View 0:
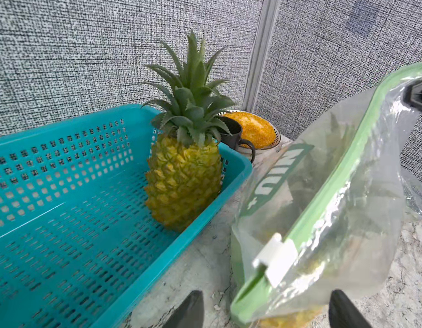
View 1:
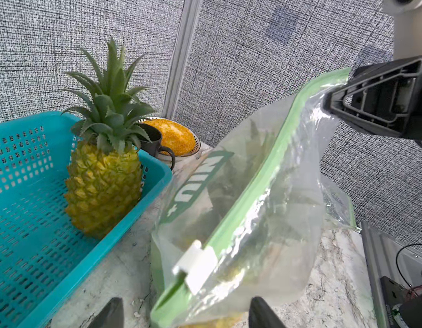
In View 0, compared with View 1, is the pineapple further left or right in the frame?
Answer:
right
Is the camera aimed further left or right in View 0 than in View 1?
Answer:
left
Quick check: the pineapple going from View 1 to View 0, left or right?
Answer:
right
